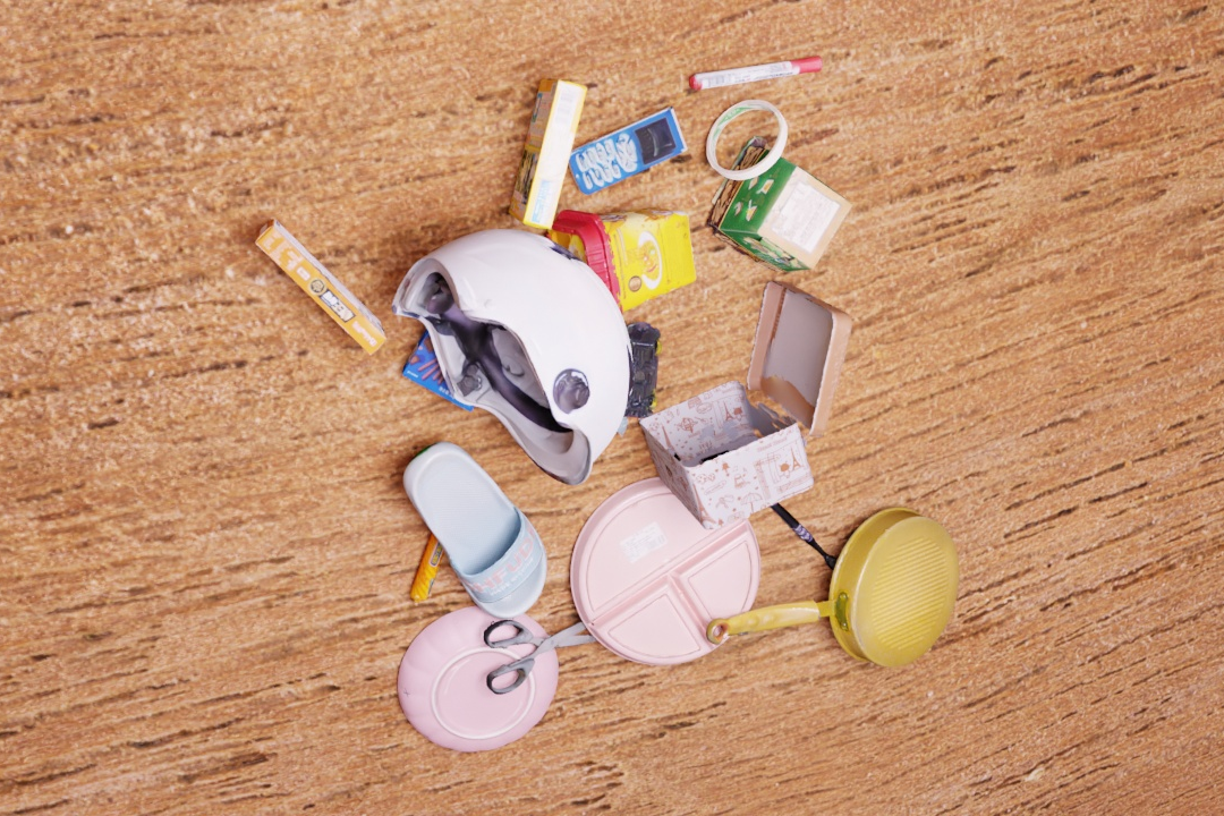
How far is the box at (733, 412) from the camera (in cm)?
111.7
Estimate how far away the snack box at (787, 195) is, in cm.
109.8
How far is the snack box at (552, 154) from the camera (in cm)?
103.2
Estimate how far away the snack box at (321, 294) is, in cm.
102.5
